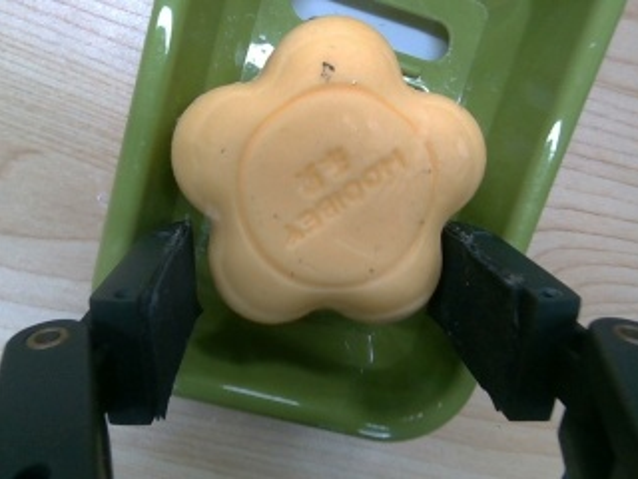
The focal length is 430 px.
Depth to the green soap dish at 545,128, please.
10.1 centimetres.
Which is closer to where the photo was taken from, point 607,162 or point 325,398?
Point 325,398.
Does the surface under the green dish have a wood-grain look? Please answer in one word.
Yes
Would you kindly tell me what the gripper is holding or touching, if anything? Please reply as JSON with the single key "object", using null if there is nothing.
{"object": "pale orange flower-shaped soap"}
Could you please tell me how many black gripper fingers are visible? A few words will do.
Two gripper fingers
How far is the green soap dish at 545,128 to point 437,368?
6.0 centimetres.
